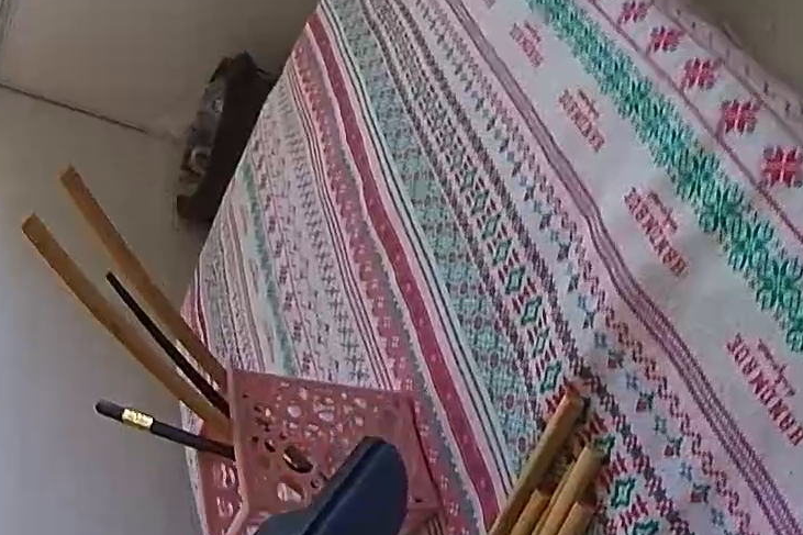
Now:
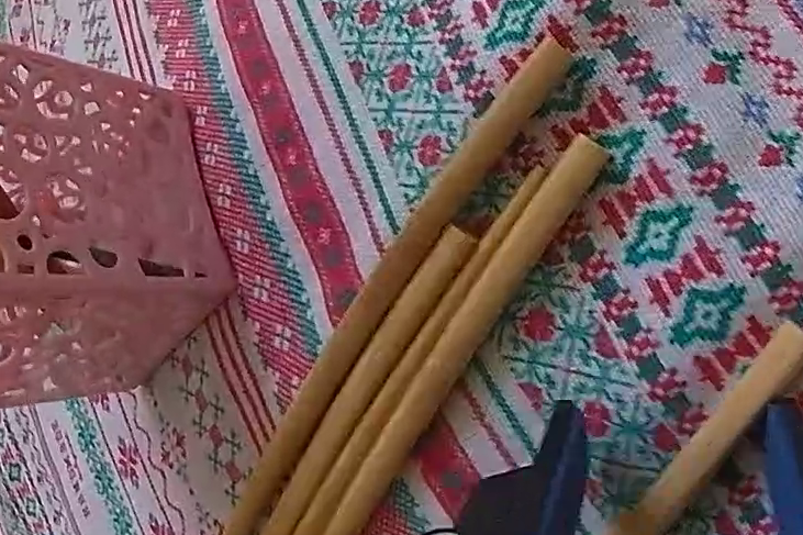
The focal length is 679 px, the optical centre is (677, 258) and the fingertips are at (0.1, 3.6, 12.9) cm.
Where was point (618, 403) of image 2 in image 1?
out of view
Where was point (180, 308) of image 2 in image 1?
[408, 517]
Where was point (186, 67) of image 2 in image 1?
[406, 375]
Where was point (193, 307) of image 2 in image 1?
[416, 517]
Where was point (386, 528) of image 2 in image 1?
out of view
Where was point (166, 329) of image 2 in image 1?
[401, 527]
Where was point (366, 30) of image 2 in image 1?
[493, 371]
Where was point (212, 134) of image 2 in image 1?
[424, 419]
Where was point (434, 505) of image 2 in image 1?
out of view
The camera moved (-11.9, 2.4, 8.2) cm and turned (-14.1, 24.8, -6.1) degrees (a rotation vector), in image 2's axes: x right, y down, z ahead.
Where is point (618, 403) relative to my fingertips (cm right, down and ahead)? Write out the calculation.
Same point in image 1: out of view, so can't triangulate
Depth by eye ≈ 13.2 cm
Right of the camera = (x - centre x) · depth / focal length = (618 - 677) · 13.2 / 679 = -1.1 cm
Down from the camera = (y - centre y) · depth / focal length = (403 - 258) · 13.2 / 679 = 2.8 cm
From the fingertips = (right, down, depth) - fingertips = (-1.1, 2.8, 13.2) - (0.1, 3.6, 12.9) = (-1.2, -0.8, 0.3) cm
Between the fingers? yes
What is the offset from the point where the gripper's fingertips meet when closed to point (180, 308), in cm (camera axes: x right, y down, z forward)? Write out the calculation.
Same point in image 1: (408, 517)
Lens distortion: too large to triangulate
Depth by eye ≈ 13.6 cm
Right of the camera ≈ -12.4 cm
Down from the camera ≈ 1.2 cm
From the fingertips = (right, down, depth) - fingertips = (-12.4, 1.2, 13.6) - (0.1, 3.6, 12.9) = (-12.5, -2.4, 0.7) cm
Between the fingers? no
